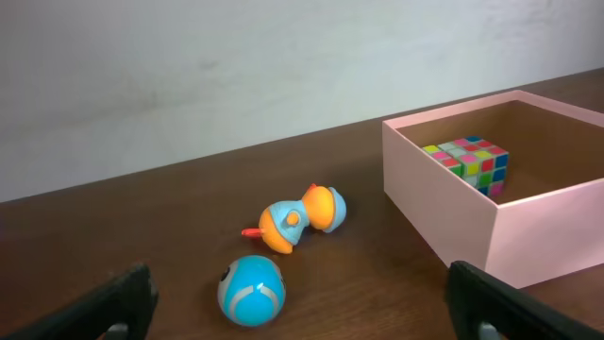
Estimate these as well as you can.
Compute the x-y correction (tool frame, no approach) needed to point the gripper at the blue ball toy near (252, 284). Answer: left: 0.040 meters, then down: 0.121 meters
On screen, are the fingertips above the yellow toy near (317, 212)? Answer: no
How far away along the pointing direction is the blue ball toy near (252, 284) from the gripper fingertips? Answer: around 0.113 meters
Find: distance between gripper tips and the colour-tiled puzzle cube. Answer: around 0.324 meters
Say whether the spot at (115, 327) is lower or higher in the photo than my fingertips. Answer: lower
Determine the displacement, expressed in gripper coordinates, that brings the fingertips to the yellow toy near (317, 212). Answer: right: 0.017 meters, then down: 0.122 meters, then forward: 0.220 meters
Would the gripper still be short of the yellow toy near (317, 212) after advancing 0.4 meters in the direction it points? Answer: no
